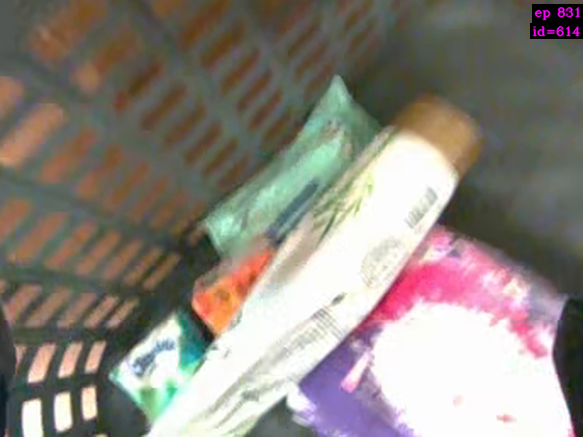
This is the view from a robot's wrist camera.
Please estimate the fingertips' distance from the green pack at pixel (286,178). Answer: 215 mm
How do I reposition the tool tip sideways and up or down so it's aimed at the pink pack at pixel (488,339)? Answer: right: 97 mm, down: 130 mm
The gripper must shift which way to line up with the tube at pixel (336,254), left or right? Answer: right
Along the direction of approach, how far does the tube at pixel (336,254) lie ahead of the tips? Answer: 135 mm
